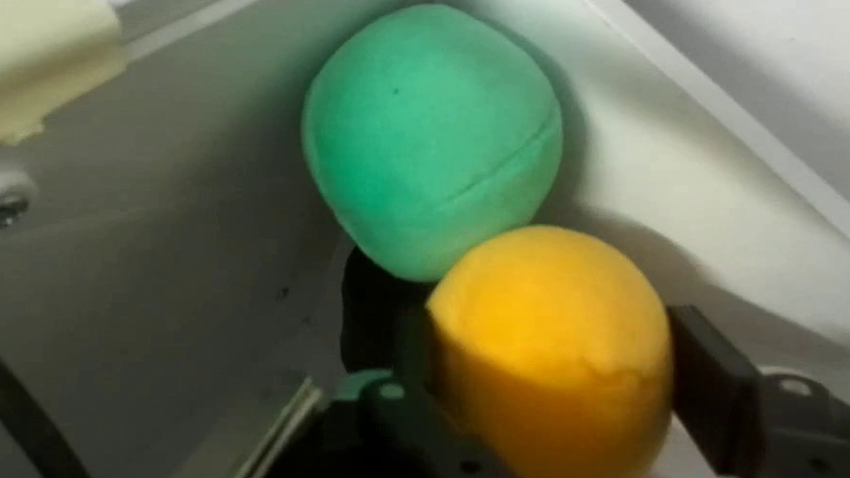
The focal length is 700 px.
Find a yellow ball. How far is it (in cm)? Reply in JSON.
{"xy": [552, 365], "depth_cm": 13.6}
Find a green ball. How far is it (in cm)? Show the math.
Location: (432, 137)
Edge pixels: (325, 201), (539, 65)
Size in the image = √((539 − 325)² + (201 − 65)²) = 254 px
Actual size ≈ 6.1 cm
Depth = focal length × actual size / size in the image = 700 × 6.1 / 254 = 16.8 cm
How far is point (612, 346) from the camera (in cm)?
13.8
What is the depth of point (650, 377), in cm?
14.0
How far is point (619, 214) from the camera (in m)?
0.19
